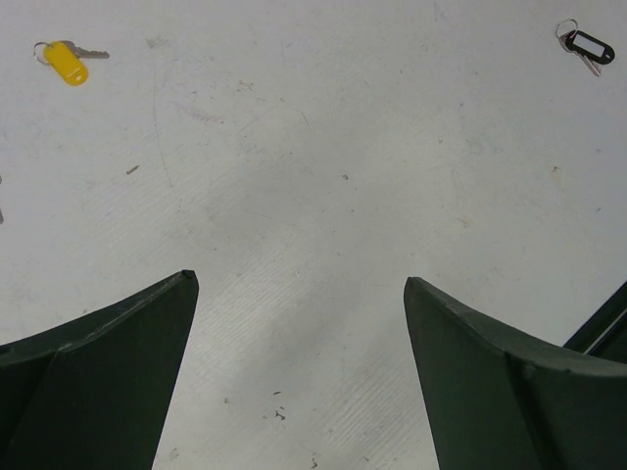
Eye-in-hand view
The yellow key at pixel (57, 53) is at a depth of 35cm.
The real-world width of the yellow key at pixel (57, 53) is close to 2cm.
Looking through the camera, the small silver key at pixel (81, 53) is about 36cm away.
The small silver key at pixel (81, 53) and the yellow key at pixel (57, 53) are 2cm apart.
